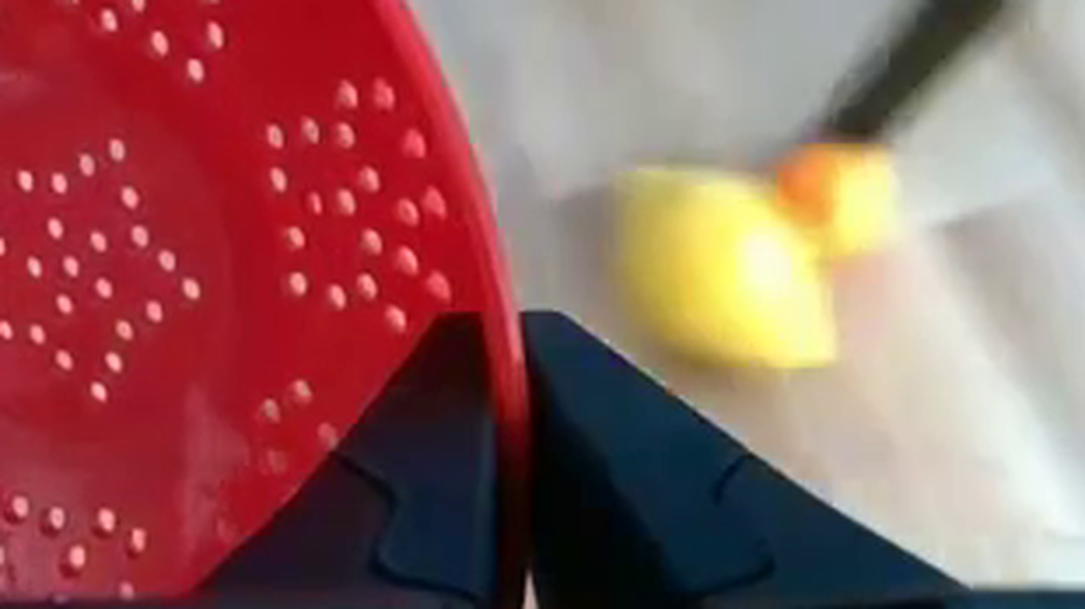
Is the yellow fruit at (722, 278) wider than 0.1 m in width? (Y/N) N
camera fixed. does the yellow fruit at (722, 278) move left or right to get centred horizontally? left
